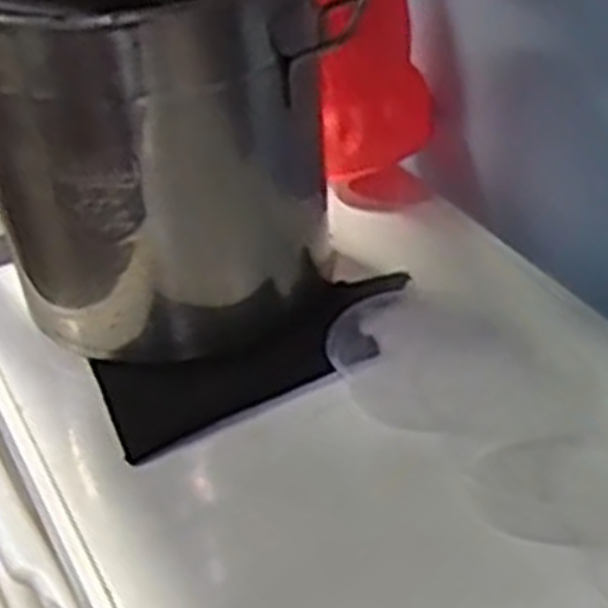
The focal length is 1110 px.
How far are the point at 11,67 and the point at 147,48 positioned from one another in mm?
87

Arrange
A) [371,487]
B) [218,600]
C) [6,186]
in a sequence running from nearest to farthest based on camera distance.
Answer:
[218,600]
[371,487]
[6,186]

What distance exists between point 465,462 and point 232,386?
17.3 centimetres

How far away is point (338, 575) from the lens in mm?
596

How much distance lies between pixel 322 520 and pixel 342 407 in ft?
0.35

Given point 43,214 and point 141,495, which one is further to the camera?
point 43,214

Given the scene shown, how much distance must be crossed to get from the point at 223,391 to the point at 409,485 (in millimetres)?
160

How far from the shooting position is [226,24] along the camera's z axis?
649mm

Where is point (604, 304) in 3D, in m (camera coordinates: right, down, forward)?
(0.250, 0.000, 0.915)

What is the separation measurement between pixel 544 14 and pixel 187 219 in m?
0.32

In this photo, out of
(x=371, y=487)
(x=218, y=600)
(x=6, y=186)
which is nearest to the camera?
(x=218, y=600)

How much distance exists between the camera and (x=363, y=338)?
0.75 meters

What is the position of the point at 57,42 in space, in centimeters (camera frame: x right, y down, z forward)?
(-13.9, -14.8, 65.6)

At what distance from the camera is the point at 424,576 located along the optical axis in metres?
0.59

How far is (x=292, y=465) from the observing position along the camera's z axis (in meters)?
0.67

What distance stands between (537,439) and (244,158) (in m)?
0.26

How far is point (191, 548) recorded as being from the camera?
0.61m

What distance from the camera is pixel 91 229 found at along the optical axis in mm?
695

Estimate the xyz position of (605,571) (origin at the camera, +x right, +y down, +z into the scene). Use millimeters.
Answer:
(158, 140, 568)

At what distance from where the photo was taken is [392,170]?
96.8 centimetres

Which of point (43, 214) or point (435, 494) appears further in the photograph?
point (43, 214)

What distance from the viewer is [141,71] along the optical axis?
65.0 centimetres

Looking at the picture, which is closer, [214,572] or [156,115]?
[214,572]
